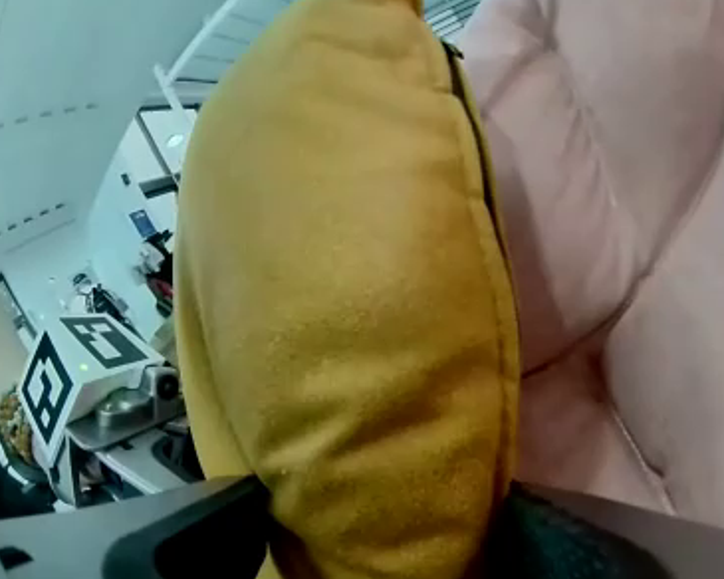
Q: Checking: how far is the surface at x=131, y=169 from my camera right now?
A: It's roughly 443.9cm from the lens.
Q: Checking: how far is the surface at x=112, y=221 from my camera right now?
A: It's roughly 391.2cm from the lens.
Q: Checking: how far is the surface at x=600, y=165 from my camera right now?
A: It's roughly 13.9cm from the lens.
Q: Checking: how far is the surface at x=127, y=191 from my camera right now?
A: It's roughly 426.6cm from the lens.
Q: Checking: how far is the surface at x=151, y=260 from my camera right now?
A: It's roughly 408.6cm from the lens.
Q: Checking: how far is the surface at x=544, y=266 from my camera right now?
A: It's roughly 15.9cm from the lens.
